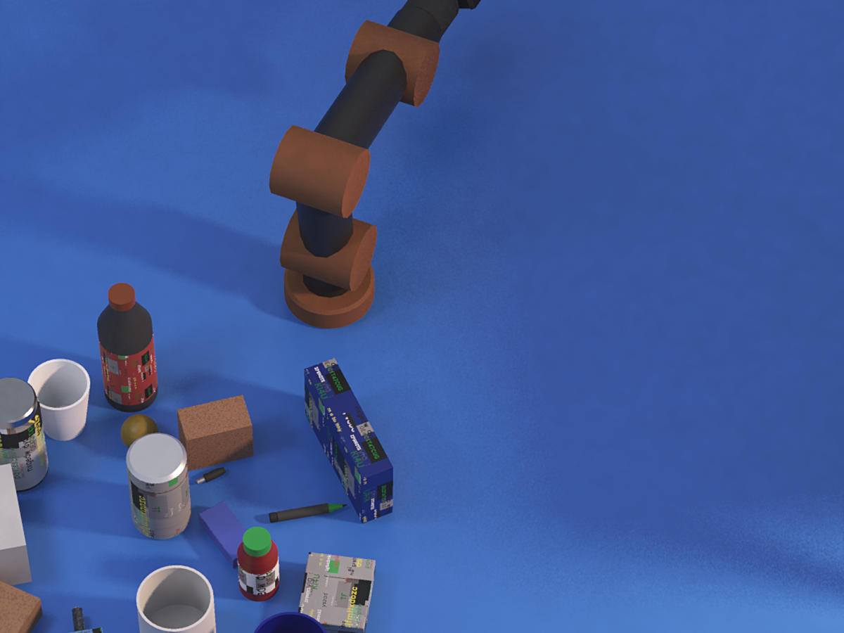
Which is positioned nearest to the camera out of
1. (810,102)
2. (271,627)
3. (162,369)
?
(271,627)

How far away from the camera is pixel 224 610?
3.487m

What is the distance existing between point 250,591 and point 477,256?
54.2 centimetres

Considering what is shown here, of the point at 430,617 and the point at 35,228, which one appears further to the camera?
the point at 35,228

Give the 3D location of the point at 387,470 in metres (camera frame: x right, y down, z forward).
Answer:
(-0.037, 0.169, 3.490)

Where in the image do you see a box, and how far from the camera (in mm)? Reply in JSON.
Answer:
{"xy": [337, 591], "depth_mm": 3472}

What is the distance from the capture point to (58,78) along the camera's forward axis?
154.83 inches

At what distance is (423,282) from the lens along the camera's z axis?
375.6 centimetres

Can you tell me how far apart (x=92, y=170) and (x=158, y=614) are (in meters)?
0.634

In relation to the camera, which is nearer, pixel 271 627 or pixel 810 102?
pixel 271 627

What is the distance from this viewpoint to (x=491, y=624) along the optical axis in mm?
3482

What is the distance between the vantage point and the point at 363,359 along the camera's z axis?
145.23 inches

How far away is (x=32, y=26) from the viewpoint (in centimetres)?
398.2

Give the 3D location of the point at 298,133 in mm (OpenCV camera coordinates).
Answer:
(-136, -202, 3509)

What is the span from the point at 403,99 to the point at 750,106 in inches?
18.56

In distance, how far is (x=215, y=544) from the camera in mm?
3535

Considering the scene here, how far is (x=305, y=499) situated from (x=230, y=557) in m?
0.121

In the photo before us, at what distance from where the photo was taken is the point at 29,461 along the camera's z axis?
11.572 feet
